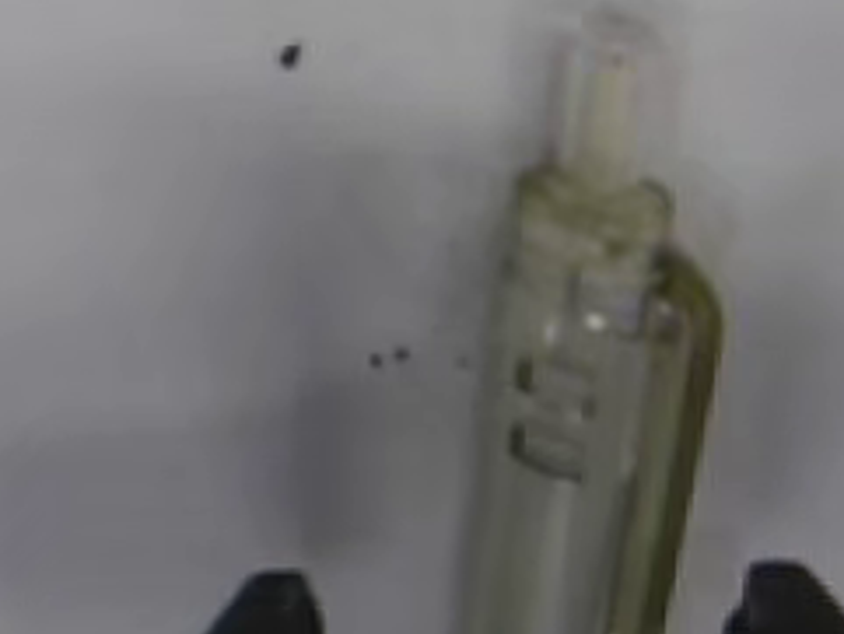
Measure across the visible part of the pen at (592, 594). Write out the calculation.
Physical span ≈ 1.6 cm
Opposite edges: (458, 578), (667, 604)
Apparent span = √((667 − 458)² + (604 − 578)²) = 211 px
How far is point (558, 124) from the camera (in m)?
0.117
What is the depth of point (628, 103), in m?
0.117
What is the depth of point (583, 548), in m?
0.121
